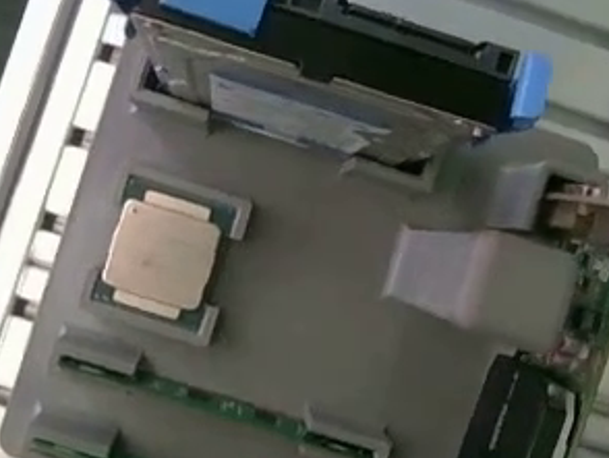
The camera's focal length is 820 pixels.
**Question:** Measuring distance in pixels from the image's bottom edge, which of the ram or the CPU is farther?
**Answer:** the CPU

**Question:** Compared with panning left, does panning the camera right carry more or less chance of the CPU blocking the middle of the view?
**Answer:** less

